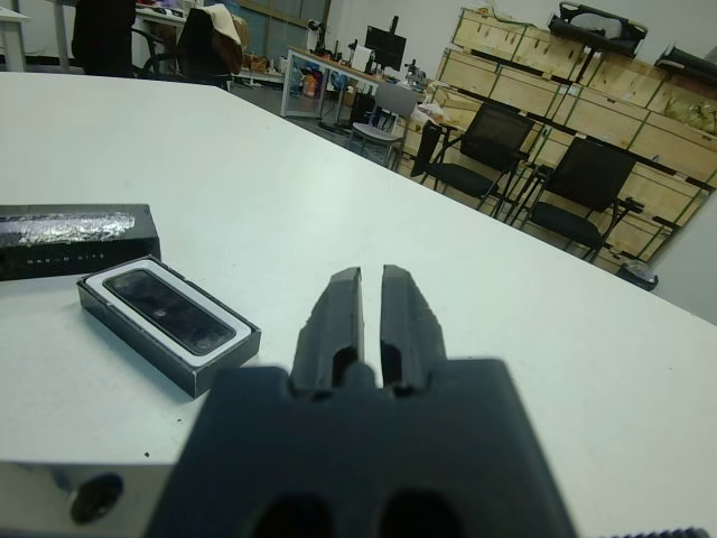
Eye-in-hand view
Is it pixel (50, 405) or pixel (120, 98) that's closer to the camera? pixel (50, 405)
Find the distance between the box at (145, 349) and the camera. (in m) 0.187
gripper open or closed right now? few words Nearly closed, small gap
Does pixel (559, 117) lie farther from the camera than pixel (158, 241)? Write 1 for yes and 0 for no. 1
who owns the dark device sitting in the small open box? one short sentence I can't tell who owns it from the photo.
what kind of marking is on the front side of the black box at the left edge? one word Lettering
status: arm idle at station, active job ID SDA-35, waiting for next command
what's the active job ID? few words Job ID SDA-35
